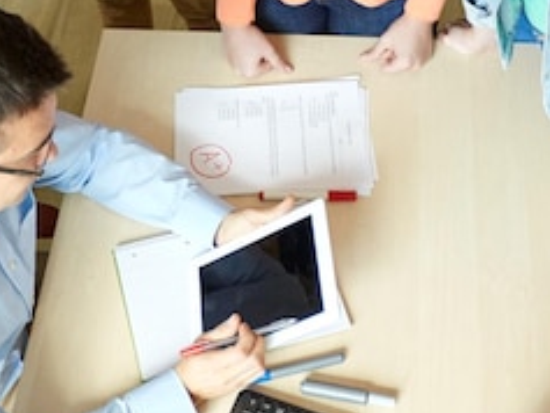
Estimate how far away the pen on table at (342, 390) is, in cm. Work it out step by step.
Edge pixels: (299, 385), (396, 403)
Actual span ~ 12.8 cm
Apparent span = sqrt((396 - 299)**2 + (403 - 385)**2) = 99 px
Focal length ~ 1030 px
Distance from the camera = focal length * actual span / apparent span = 1030 * 12.8 / 99 = 133.2 cm
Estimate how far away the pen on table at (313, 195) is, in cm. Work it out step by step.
Edge pixels: (257, 196), (360, 196)
Actual span ~ 15.4 cm
Apparent span = 360 - 257 = 103 px
Distance from the camera = focal length * actual span / apparent span = 1030 * 15.4 / 103 = 154.0 cm
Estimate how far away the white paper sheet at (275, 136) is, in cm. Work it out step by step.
Edge pixels: (173, 149), (371, 135)
Actual span ~ 31.2 cm
Apparent span = sqrt((371 - 173)**2 + (149 - 135)**2) = 198 px
Distance from the camera = focal length * actual span / apparent span = 1030 * 31.2 / 198 = 162.3 cm
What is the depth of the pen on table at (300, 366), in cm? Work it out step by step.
Edge pixels: (255, 380), (346, 357)
Actual span ~ 12.5 cm
Apparent span = sqrt((346 - 255)**2 + (380 - 357)**2) = 94 px
Distance from the camera = focal length * actual span / apparent span = 1030 * 12.5 / 94 = 137.0 cm
